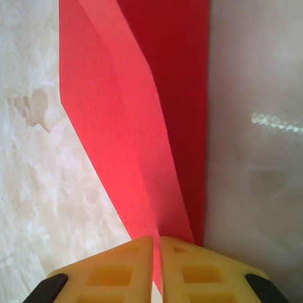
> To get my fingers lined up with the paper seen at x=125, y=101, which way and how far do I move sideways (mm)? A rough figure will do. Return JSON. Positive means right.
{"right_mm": -12}
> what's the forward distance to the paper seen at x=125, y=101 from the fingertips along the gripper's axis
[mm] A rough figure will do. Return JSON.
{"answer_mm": 20}
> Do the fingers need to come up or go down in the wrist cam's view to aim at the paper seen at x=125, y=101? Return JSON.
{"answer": "up"}
